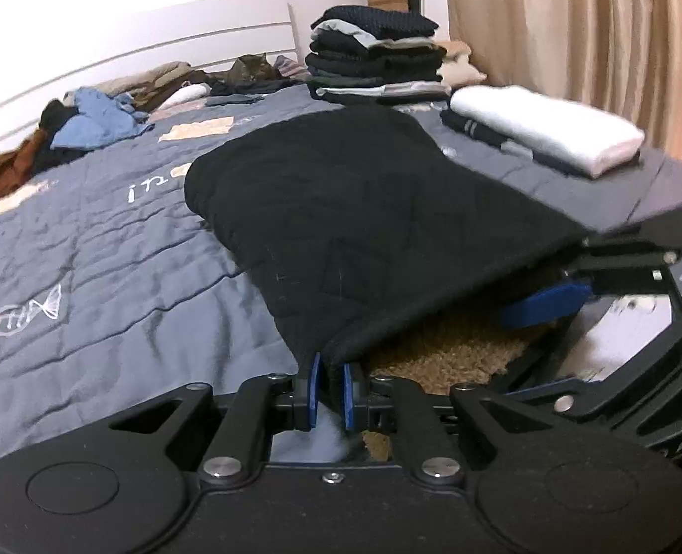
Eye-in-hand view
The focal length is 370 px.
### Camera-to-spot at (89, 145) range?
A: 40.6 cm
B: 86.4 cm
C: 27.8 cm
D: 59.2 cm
B

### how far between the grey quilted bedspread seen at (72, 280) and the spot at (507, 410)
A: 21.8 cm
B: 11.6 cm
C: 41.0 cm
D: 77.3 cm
C

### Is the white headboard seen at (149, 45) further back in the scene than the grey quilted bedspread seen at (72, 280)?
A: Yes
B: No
A

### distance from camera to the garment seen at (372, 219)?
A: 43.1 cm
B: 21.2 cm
B

